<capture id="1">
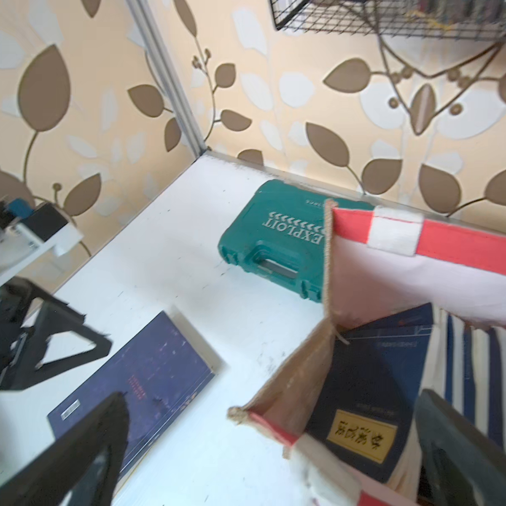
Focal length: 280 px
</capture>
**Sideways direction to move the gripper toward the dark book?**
Left.

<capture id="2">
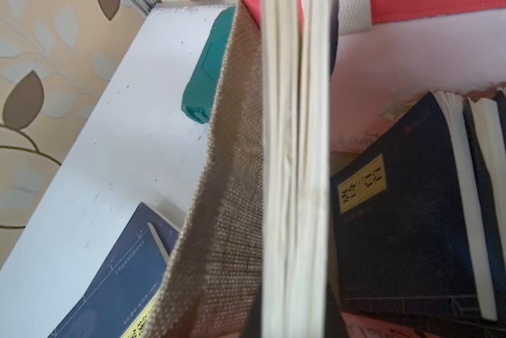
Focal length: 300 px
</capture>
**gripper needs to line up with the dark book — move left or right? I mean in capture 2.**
Right.

